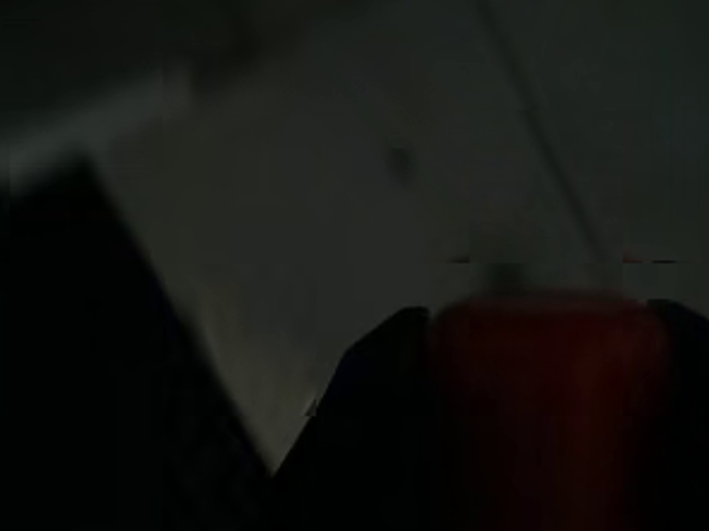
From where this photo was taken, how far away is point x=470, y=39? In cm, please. Its depth is about 71.5 cm.
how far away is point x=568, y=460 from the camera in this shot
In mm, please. 89 mm or so.
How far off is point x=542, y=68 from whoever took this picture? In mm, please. Maybe 700 mm.
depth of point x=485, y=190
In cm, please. Roughly 74.8 cm.
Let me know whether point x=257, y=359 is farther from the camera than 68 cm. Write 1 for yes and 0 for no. 1
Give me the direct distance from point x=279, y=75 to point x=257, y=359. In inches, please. About 9.6 in.
